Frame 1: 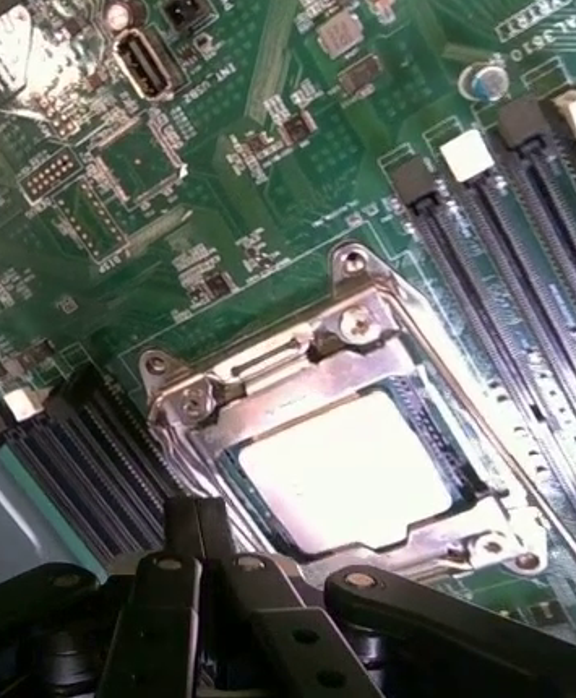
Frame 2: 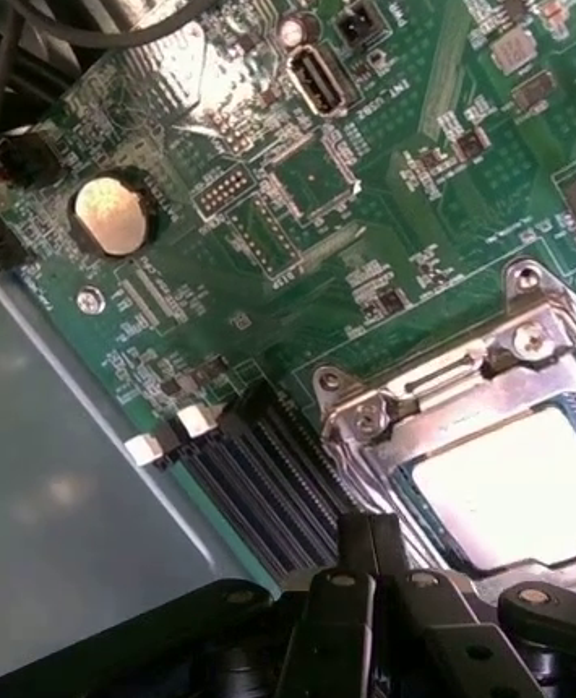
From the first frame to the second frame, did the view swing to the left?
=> Yes.
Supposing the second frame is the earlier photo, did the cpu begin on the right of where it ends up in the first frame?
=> Yes.
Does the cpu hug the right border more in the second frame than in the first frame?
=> Yes.
